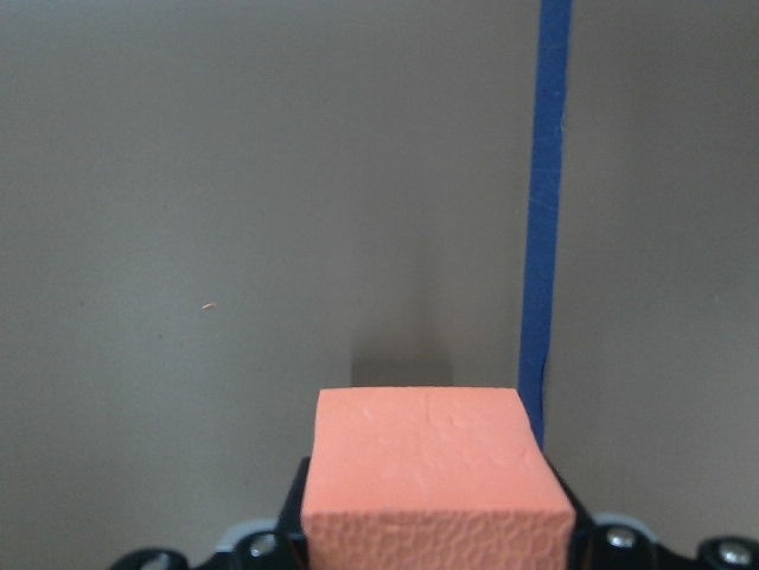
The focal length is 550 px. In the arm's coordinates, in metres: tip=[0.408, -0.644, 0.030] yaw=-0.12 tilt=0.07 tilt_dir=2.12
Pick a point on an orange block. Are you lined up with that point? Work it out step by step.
Orange block: pixel (431, 477)
Going straight down, the gripper lands at: (422, 483)
Error right in the image ≈ 0.001 m
Error up in the image ≈ 0.015 m
Image right, in the arm's axes = (cos(yaw), sin(yaw)) = (cos(-0.12), sin(-0.12)) = (0.993, -0.120)
Image up, in the arm's axes = (-sin(yaw), cos(yaw)) = (0.120, 0.993)
Move = error right × image right + error up × image up = 0.001 × (0.993, -0.120) + 0.015 × (0.120, 0.993) = (0.003, 0.015) m
New position = tip + move = (0.408, -0.644) + (0.003, 0.015) = (0.411, -0.629) m
Length of the move = √(0.003² + 0.015²) = 0.015 m
Lined up (within 0.02 m)? 0.015 < 0.02, so yes
